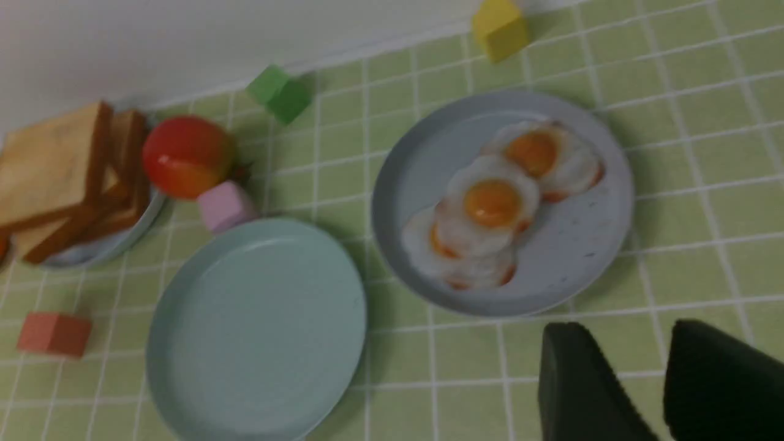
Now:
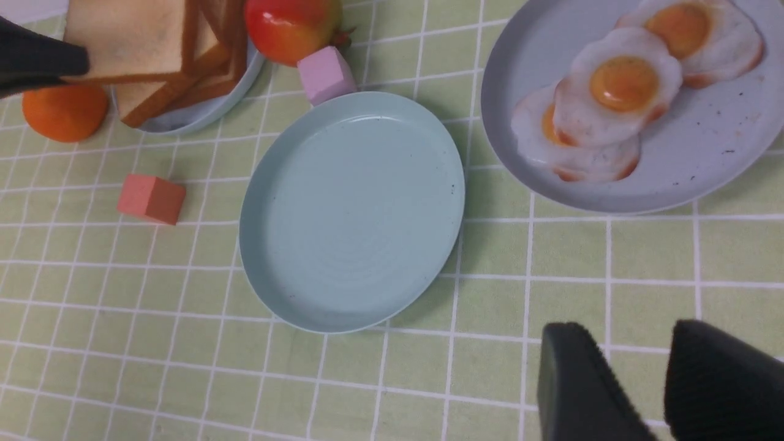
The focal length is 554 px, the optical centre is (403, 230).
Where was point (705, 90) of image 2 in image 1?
[561, 203]
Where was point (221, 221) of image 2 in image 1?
[129, 350]
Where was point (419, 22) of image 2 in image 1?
[311, 154]
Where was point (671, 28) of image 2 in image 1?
[525, 154]
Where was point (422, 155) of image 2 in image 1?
[325, 274]
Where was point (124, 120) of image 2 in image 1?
[25, 258]
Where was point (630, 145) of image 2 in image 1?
[506, 254]
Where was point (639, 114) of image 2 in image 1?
[508, 227]
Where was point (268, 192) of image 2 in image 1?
[176, 321]
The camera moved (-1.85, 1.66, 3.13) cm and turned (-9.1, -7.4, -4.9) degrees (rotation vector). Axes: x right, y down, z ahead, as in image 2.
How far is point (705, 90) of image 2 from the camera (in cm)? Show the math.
Same point in image 1: (561, 203)
Lens distortion: small
Corrected for the turn = (561, 203) rotated by (9.1, 7.4, 4.9) degrees = (652, 128)
Parallax in x = 652 − 705 = -53 px
Pixels from centre = 652 − 403 = 249 px
Depth = (focal length × move right − pixels from centre × move ahead) / parallax = (554 × (-1.85) − 249 × 3.13) / (-53) = (-1024.9 − 779.37) / (-53) = -1804.27 / (-53) = 34.0 cm
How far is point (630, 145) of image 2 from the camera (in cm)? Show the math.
Same point in image 1: (506, 254)
Lens distortion: small
Corrected for the turn = (506, 254) rotated by (9.1, 7.4, 4.9) degrees = (584, 177)
Parallax in x = 584 − 630 = -46 px
Pixels from centre = 584 − 403 = 181 px
Depth = (focal length × move right − pixels from centre × move ahead) / parallax = (554 × (-1.85) − 181 × 3.13) / (-46) = (-1024.9 − 566.53) / (-46) = -1591.43 / (-46) = 34.6 cm
